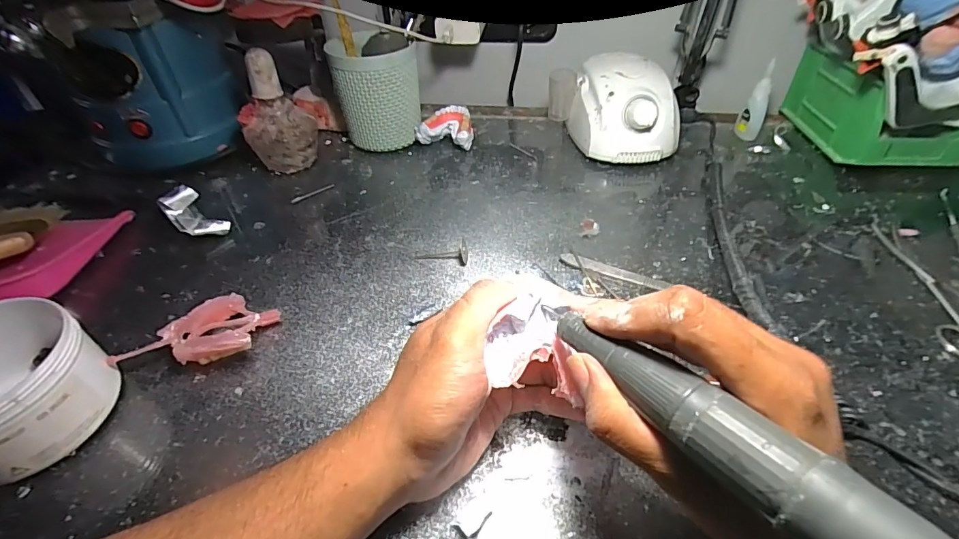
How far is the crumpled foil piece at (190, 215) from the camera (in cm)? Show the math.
Edges: (173, 188), (227, 234)
Real size ≈ 6.7 cm
Size in pixels = √((227 - 173)² + (234 - 188)²) = 71 px
Focal length ≈ 440 px
Depth = focal length × real size / size in pixels = 440 × 6.7 / 71 = 41.5 cm
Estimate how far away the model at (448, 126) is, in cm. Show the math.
Edges: (415, 129), (473, 129)
Real size ≈ 7.0 cm
Size in pixels = 473 - 415 = 58 px
Depth = focal length × real size / size in pixels = 440 × 7.0 / 58 = 53.1 cm
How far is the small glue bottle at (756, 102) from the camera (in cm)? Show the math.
Edges: (776, 59), (737, 136)
Real size ≈ 9.8 cm
Size in pixels = √((776 - 737)² + (136 - 59)²) = 86 px
Depth = focal length × real size / size in pixels = 440 × 9.8 / 86 = 50.1 cm
